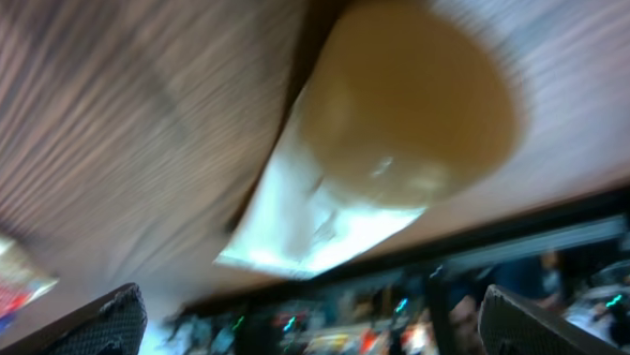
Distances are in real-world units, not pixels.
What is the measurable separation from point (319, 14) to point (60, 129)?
4.16 inches

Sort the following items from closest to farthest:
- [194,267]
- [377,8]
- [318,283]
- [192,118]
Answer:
[377,8]
[192,118]
[194,267]
[318,283]

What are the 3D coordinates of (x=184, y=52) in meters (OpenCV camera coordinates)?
(-0.039, -0.037, 0.103)

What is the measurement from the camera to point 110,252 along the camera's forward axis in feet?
0.845

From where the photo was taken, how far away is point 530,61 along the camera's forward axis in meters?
0.121

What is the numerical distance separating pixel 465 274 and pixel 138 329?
279 millimetres

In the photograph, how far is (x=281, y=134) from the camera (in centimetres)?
14.4

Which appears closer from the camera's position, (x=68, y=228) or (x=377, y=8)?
(x=377, y=8)

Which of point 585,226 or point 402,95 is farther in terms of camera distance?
point 585,226

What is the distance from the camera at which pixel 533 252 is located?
273 millimetres

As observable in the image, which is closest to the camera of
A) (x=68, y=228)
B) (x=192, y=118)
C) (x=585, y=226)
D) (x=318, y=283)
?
(x=192, y=118)

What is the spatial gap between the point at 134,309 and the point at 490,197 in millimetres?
216

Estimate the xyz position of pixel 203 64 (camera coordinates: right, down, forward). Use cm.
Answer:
(-3.5, -3.5, 10.8)

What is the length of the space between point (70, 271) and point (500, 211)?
0.352m

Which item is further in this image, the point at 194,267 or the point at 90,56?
the point at 194,267

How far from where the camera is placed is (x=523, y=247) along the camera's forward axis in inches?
10.59

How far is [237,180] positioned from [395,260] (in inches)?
7.59

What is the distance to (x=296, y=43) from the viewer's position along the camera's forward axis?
0.104 m

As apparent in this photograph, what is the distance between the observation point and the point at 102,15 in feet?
0.295

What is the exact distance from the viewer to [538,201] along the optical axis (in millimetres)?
244

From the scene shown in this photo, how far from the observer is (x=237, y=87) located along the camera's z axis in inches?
4.66

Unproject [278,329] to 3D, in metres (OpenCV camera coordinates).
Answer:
(-0.048, 0.198, 0.450)
